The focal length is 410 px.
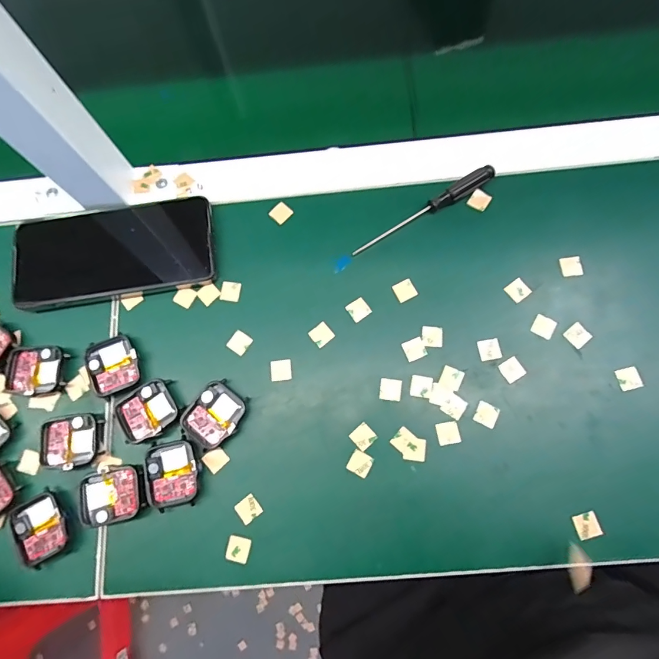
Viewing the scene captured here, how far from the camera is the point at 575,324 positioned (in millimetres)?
316

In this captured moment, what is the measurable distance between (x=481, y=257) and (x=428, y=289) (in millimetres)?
54

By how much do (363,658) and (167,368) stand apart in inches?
11.85

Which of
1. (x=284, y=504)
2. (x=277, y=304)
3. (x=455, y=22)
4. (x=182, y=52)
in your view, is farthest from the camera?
(x=455, y=22)

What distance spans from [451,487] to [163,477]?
207 mm

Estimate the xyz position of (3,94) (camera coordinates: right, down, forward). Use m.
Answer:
(-0.192, -0.138, 0.243)

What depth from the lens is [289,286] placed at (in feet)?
1.111

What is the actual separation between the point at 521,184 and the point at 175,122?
717 mm

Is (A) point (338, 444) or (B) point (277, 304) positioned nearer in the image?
(A) point (338, 444)

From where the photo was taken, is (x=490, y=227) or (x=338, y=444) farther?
(x=490, y=227)

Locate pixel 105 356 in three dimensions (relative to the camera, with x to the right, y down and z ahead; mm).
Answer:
(-174, 21, 323)

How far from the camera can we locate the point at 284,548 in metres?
0.291

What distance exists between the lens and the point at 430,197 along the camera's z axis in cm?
34.2

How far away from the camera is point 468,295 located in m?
0.330

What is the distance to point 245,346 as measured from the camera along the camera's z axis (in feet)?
1.073

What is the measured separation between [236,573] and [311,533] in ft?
0.191

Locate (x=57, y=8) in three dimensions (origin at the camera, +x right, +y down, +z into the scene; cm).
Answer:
(-42.7, -50.4, 65.1)

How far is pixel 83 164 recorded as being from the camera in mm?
306

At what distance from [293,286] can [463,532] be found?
0.220 metres

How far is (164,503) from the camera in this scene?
0.296m

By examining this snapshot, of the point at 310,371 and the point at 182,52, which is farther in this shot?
the point at 182,52

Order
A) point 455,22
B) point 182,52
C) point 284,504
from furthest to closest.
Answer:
point 455,22
point 182,52
point 284,504

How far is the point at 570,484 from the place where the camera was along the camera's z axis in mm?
291
